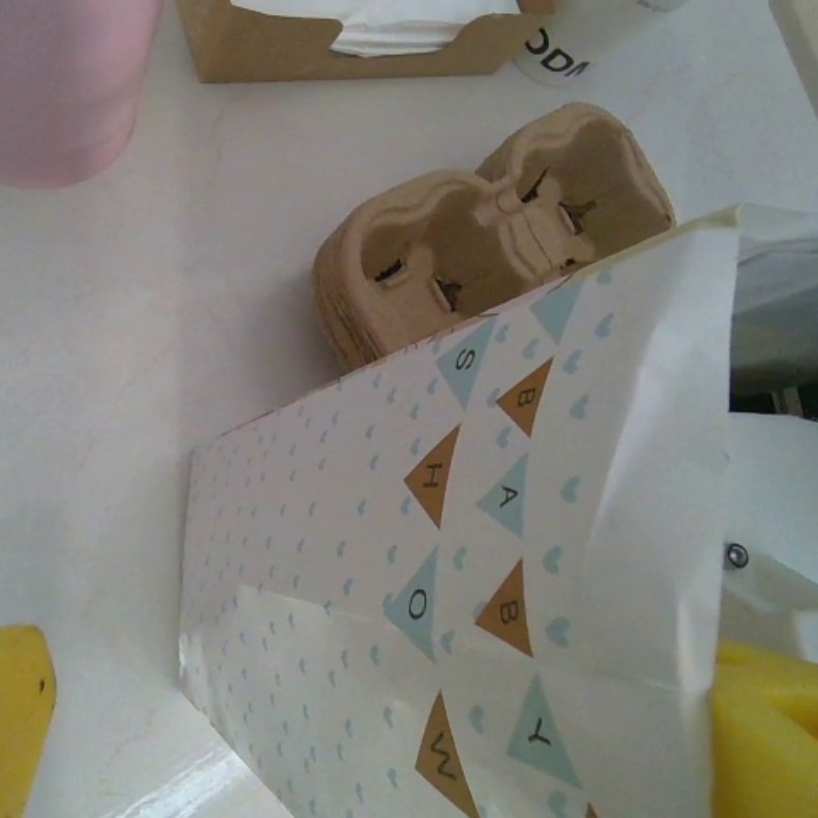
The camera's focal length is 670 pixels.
[request] How should the gripper move laterally to back off from the paper gift bag near (455, 554): to the right or to the left?
[reply] Left
[request] which direction in depth does the pink cup travel to get to the paper gift bag near (455, 554): farther from the camera or closer to it?
[reply] Closer
[request] Judging by the photo, is the paper gift bag near (455, 554) more to the left or more to the right than the pink cup?
[reply] Right
[request] Which way in the image, up or down, should the robot move the paper gift bag near (455, 554) to put it at the pink cup?
[reply] Up
